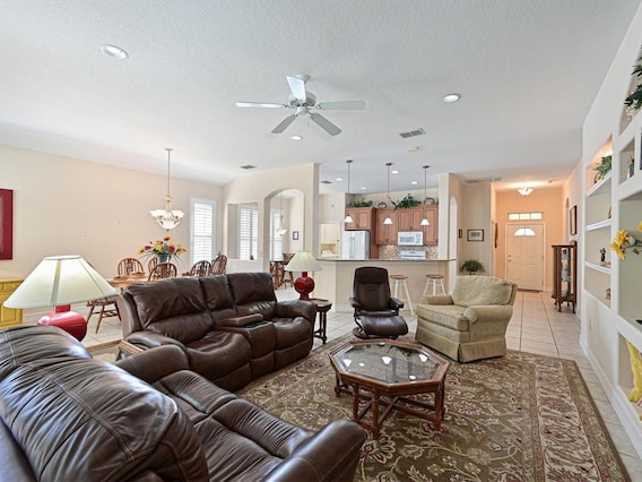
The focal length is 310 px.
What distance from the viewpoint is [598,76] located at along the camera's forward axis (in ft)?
9.47

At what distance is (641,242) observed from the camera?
2.25m

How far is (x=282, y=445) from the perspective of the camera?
1369 millimetres

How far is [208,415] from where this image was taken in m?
1.59

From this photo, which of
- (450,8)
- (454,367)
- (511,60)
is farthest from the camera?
(454,367)

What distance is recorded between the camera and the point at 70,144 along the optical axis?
504 centimetres

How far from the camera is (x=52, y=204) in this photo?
17.5 ft

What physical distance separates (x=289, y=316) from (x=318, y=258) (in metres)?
2.54

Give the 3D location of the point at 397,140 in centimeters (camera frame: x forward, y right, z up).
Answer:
(480, 118, 155)

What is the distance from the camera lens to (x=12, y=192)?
4.91 metres

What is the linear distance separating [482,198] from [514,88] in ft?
16.9

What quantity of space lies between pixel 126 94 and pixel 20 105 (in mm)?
1424

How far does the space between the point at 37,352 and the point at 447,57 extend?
3.19 m

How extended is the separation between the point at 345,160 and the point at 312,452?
542 centimetres

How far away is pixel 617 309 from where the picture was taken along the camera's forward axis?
8.02 feet

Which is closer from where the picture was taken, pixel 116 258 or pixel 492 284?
pixel 492 284

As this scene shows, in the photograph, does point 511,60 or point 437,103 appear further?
point 437,103

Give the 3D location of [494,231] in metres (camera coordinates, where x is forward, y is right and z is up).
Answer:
(8.55, 4.82, 0.27)

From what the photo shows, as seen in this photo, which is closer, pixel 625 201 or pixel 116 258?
pixel 625 201

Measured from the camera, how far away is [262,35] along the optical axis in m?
2.41

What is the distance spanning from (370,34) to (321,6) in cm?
45

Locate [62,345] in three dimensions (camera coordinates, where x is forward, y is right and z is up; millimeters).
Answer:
(1094, -894, -362)

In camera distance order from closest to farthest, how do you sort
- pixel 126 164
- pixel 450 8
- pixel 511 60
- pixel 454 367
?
1. pixel 450 8
2. pixel 511 60
3. pixel 454 367
4. pixel 126 164
